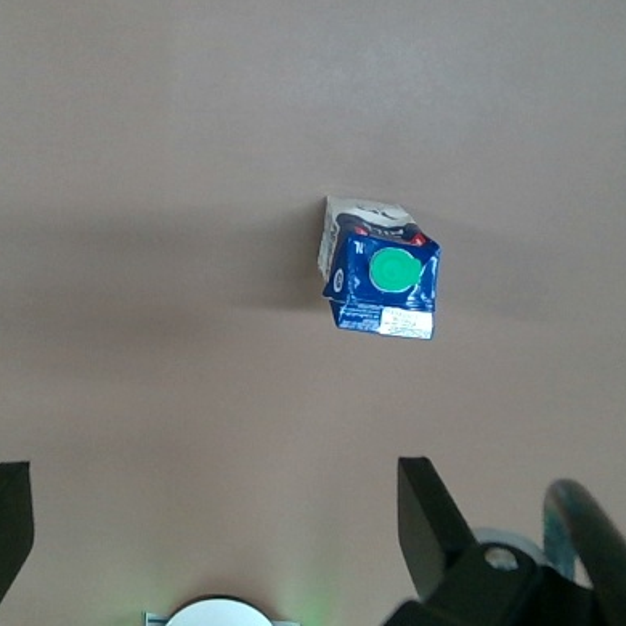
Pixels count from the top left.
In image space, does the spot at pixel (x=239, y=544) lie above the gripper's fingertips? No.
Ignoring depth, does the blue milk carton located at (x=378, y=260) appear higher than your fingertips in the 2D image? Yes.
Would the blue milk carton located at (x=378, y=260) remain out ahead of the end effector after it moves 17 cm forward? Yes.
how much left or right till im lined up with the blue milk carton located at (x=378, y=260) 0.10 m right, roughly.
